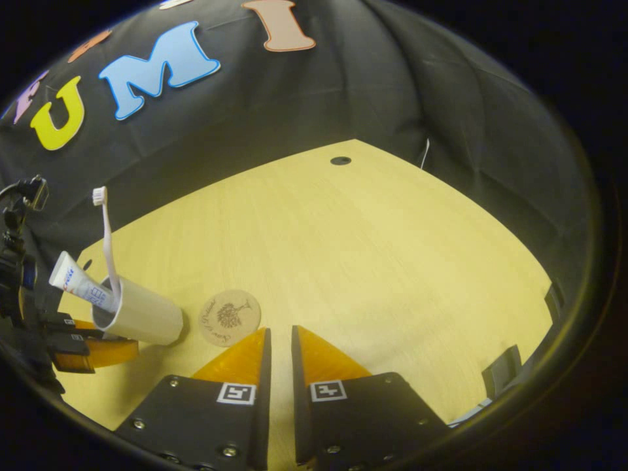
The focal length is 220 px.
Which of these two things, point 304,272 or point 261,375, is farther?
point 304,272

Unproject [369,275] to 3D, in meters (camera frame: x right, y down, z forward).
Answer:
(0.070, 0.053, 0.255)

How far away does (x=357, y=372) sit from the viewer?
8.4cm

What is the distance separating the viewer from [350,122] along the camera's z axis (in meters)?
0.578

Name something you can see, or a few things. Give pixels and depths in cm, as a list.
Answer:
- coaster (230, 318): 22.7 cm
- cup (142, 319): 14.3 cm
- light wooden tabletop (369, 248): 28.9 cm

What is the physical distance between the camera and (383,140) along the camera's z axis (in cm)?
62.9

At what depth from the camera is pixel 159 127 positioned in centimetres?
40.7

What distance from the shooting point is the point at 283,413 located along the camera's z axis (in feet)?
0.436

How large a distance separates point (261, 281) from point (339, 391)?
0.726ft

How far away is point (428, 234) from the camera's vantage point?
29.2 centimetres

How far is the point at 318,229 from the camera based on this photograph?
13.20 inches

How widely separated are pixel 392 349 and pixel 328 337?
70mm

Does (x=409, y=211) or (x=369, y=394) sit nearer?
(x=369, y=394)

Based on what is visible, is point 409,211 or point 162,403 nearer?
point 162,403

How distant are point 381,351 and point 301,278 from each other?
0.464 ft

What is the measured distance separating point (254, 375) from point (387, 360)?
0.153 m

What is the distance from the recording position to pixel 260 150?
56.5 centimetres

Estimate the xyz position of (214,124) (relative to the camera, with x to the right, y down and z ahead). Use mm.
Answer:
(-244, -348, 463)
